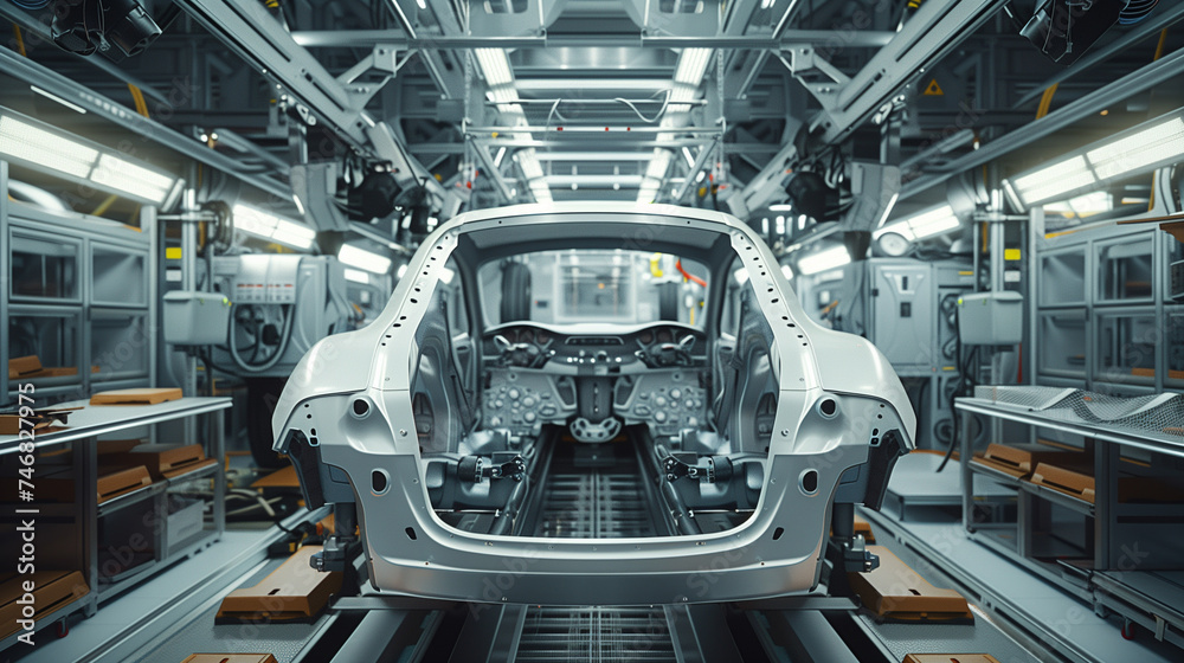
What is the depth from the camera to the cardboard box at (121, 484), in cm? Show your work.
Opposite edges: (97, 491), (148, 471)
Real span across the view ~ 31.9 cm
Span in pixels = sqrt((148 - 97)**2 + (491 - 471)**2) = 55 px
Focal length ~ 560 px
Depth = focal length * real span / span in pixels = 560 * 31.9 / 55 = 324.8 cm
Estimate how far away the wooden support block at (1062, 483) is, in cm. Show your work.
Opposite edges: (1036, 467), (1094, 488)
Real span across the view ~ 36.3 cm
Span in pixels = sqrt((1094 - 1036)**2 + (488 - 467)**2) = 62 px
Depth = focal length * real span / span in pixels = 560 * 36.3 / 62 = 327.9 cm
